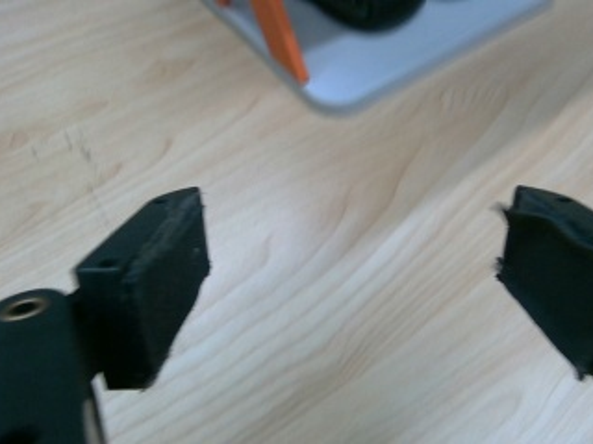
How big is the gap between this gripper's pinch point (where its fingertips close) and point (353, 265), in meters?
0.11

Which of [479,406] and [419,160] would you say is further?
[419,160]

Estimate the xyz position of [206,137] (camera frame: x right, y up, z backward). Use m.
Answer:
(-0.056, 0.053, -0.259)

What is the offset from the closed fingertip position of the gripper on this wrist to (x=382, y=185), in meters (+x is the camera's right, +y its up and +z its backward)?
(0.037, 0.016, -0.124)

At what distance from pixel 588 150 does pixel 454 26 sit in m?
0.13

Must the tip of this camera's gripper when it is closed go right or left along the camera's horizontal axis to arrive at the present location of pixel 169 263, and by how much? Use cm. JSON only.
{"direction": "left", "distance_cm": 3.8}

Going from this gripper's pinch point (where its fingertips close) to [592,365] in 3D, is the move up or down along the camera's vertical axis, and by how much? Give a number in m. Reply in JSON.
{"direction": "down", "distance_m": 0.030}

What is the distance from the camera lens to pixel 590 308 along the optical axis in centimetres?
6.7

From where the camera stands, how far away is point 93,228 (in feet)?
0.76

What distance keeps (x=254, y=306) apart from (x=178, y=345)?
0.04 m

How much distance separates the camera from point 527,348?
0.18 m

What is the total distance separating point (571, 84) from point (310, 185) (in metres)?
0.20

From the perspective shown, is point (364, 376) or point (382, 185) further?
point (382, 185)

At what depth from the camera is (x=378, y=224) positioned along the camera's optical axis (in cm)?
21.9

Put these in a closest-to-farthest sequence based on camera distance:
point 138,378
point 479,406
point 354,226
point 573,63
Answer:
1. point 138,378
2. point 479,406
3. point 354,226
4. point 573,63

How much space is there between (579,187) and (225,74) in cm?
24.0

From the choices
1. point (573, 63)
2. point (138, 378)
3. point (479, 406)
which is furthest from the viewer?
point (573, 63)

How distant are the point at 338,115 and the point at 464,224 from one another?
0.11 meters

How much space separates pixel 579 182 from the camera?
0.22m

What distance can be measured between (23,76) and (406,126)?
0.27 metres

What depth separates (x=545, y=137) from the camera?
0.790 ft

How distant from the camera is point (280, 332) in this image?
194 millimetres

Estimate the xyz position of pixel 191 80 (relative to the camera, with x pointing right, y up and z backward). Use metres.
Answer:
(-0.073, 0.099, -0.287)

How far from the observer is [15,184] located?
25.1cm

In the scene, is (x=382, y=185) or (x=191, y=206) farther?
(x=382, y=185)

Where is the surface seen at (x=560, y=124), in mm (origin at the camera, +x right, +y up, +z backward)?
(170, 63, -245)

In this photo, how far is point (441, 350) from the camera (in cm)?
18.3
